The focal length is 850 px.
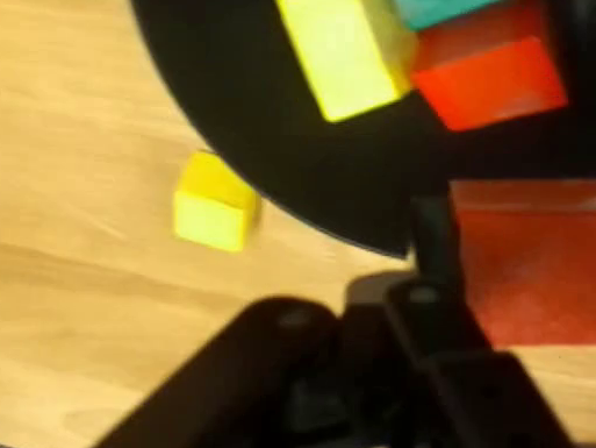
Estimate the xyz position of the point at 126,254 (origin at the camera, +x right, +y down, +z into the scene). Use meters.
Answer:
(-0.075, 0.013, 0.393)

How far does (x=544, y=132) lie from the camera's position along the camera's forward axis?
10.52 inches

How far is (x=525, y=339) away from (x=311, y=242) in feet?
0.671

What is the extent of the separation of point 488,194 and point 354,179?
0.402 feet

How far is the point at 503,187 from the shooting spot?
158mm

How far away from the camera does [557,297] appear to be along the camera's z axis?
15.0cm

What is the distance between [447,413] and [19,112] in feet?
1.025

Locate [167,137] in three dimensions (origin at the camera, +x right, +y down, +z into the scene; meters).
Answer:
(-0.051, -0.035, 0.349)

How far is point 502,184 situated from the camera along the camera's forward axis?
0.525 feet

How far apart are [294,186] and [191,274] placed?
0.131 metres

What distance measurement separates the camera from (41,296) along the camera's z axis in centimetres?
42.7

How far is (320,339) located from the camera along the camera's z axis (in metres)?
0.116

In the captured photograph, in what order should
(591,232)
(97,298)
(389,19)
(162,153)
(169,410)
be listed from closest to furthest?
(169,410), (591,232), (389,19), (162,153), (97,298)

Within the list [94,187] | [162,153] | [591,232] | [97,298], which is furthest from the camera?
[97,298]

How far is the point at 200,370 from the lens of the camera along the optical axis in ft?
0.358

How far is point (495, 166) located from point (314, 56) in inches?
2.74

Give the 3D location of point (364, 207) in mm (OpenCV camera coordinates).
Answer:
(21, -5, 268)

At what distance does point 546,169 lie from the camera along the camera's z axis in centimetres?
25.9

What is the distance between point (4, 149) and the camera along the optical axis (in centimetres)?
38.2

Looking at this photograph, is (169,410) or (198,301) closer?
(169,410)

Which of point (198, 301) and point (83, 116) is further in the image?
point (198, 301)

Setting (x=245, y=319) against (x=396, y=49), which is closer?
(x=245, y=319)

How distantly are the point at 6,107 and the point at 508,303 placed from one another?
0.276 m
